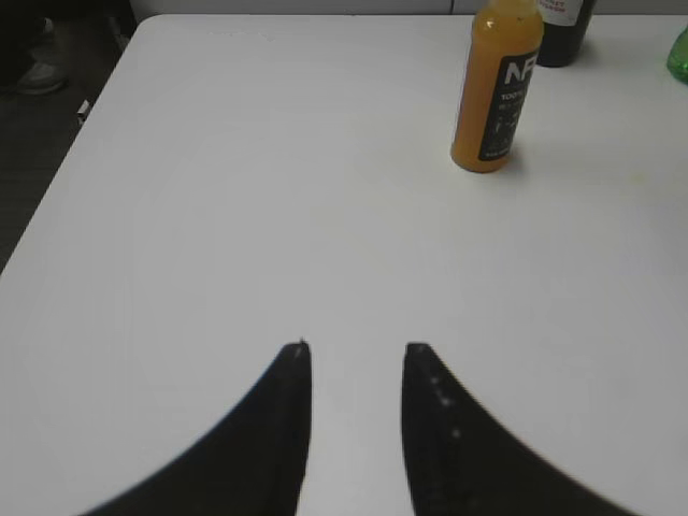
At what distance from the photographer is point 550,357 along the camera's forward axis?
32.5cm

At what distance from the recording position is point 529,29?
335 mm

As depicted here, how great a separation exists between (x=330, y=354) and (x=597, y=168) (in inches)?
10.44

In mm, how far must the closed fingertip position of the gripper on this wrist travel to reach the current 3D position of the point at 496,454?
48

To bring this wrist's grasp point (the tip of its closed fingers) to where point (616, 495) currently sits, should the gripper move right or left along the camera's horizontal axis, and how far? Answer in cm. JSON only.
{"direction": "right", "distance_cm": 13.6}

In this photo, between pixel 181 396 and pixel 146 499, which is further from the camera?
pixel 181 396

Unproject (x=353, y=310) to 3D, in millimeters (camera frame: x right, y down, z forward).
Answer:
(4, 45, 354)

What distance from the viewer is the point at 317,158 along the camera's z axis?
454 mm

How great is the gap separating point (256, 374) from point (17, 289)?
19.1 centimetres

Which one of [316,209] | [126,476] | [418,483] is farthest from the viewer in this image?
[316,209]

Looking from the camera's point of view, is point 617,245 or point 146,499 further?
point 617,245

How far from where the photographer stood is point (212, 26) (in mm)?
609

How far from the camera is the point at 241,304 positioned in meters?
0.361

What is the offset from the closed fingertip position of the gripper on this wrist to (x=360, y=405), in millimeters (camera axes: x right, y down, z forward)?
(6, 63, 191)

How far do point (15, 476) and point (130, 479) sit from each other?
0.066 meters

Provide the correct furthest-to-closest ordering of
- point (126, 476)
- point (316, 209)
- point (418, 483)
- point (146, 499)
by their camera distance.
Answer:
1. point (316, 209)
2. point (126, 476)
3. point (418, 483)
4. point (146, 499)

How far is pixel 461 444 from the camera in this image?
3.07 inches

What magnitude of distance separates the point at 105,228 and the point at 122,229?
1.3cm

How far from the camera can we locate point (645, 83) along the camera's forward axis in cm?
49.5

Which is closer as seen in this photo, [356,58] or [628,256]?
[628,256]

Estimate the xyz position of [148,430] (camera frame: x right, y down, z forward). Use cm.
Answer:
(-11.5, 10.8, 30.7)

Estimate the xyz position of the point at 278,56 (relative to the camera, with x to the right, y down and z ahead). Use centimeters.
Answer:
(-7.2, -19.8, 56.0)

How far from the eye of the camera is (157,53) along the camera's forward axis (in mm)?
578

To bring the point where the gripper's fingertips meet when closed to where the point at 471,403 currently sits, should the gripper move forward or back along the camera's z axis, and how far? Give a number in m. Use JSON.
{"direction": "back", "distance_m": 0.029}

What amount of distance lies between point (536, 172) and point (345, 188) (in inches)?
6.11

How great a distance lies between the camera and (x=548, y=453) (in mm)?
289

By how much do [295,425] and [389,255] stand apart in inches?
11.46
